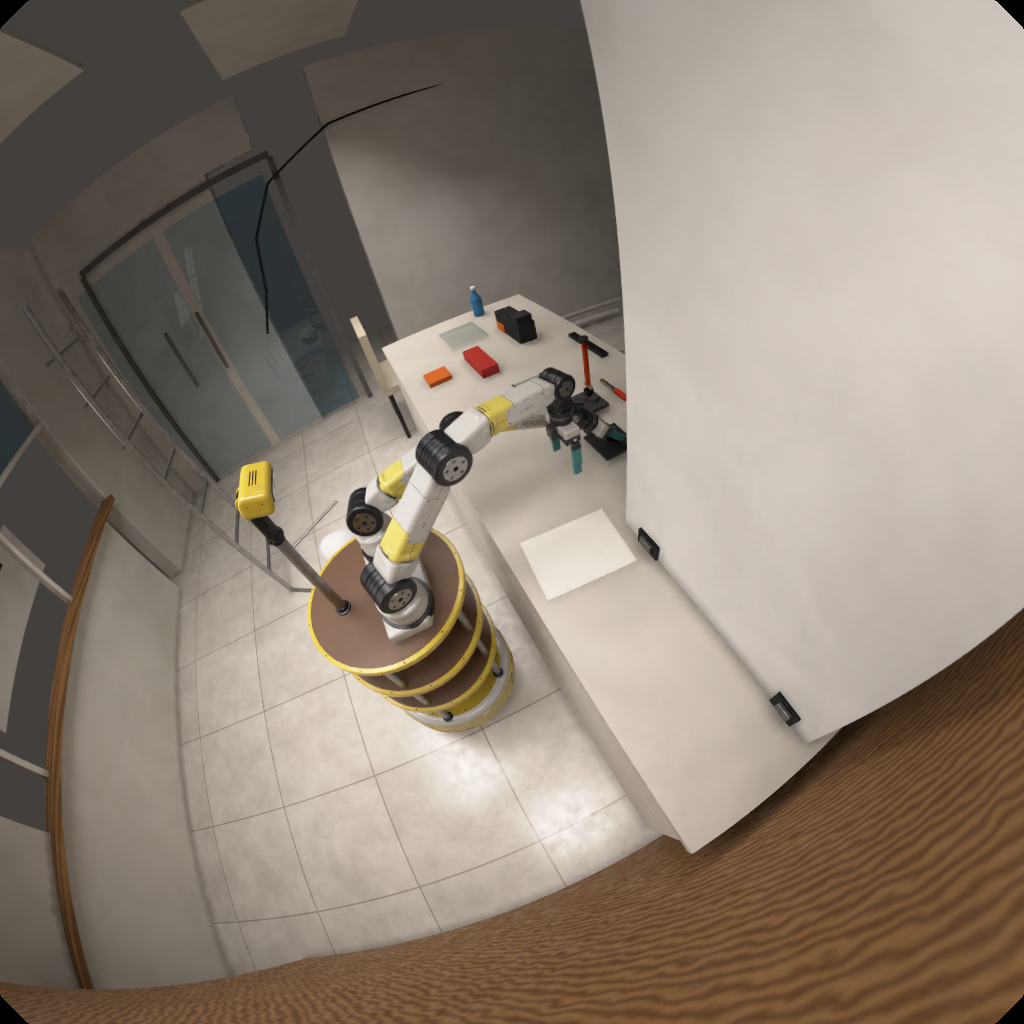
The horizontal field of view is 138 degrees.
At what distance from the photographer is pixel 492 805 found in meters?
1.564

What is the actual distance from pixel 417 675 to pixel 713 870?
42.55 inches

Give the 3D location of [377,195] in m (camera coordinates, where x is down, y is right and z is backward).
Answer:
(-2.624, -1.115, -2.713)

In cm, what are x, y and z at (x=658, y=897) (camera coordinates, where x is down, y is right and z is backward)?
(81.7, 31.0, -59.7)

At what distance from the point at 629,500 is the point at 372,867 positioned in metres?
1.959

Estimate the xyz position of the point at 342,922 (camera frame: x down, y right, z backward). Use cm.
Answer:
(192.8, -79.6, -120.7)

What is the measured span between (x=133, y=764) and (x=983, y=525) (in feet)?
10.618

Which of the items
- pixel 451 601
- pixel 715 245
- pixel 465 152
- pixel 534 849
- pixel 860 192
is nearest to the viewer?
pixel 860 192

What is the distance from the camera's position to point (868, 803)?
0.357 m

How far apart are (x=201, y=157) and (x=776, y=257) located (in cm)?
387.0

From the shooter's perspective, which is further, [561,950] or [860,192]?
[561,950]

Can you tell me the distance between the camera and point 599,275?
4.122 metres

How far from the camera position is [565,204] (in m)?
3.409

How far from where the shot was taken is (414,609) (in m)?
1.129

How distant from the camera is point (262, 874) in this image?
1.361 meters

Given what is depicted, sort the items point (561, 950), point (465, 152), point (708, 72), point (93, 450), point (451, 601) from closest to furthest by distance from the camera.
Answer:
point (708, 72), point (561, 950), point (451, 601), point (93, 450), point (465, 152)

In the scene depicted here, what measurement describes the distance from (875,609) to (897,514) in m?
0.173

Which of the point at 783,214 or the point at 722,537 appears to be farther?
the point at 722,537

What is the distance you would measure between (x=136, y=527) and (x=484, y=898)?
11.369ft

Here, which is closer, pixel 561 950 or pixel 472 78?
pixel 561 950

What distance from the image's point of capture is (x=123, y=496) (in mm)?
2392

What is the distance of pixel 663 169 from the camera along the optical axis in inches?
17.66

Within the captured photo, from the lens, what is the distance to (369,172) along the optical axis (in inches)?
100.13
